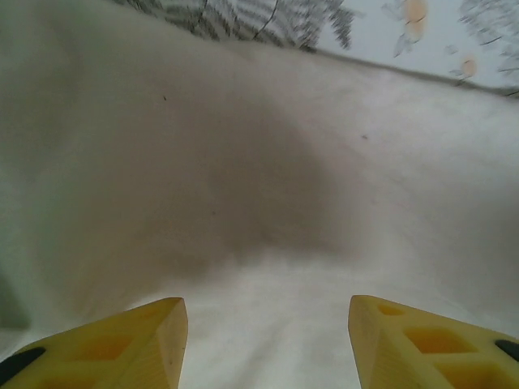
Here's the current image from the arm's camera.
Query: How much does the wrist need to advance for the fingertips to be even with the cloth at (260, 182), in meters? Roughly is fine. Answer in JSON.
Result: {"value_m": 0.04}
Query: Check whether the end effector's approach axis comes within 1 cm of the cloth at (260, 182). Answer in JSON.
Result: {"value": false}
